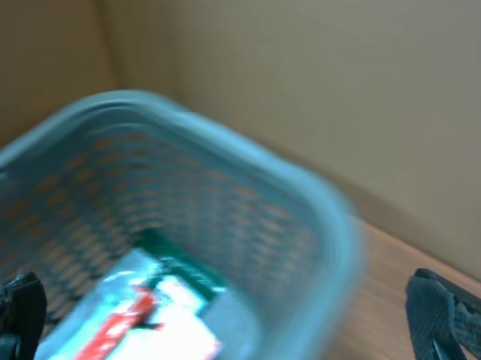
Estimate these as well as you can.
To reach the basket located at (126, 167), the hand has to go left.
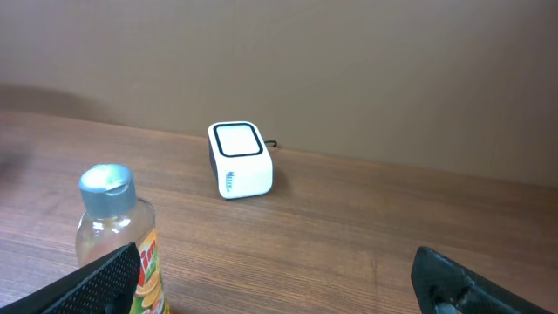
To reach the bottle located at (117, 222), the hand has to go left.
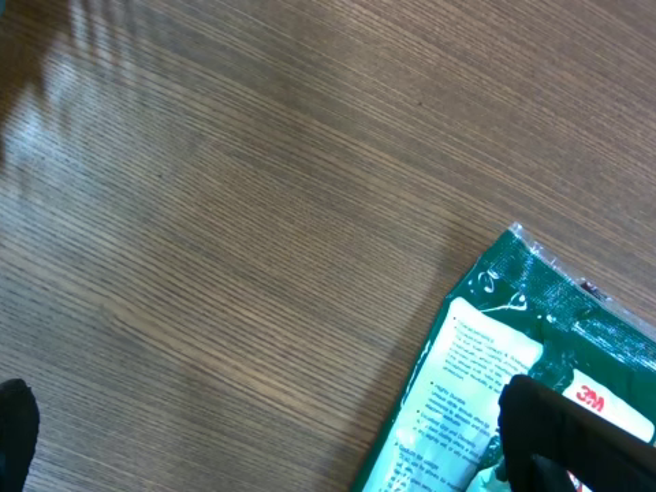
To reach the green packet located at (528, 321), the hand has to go right.
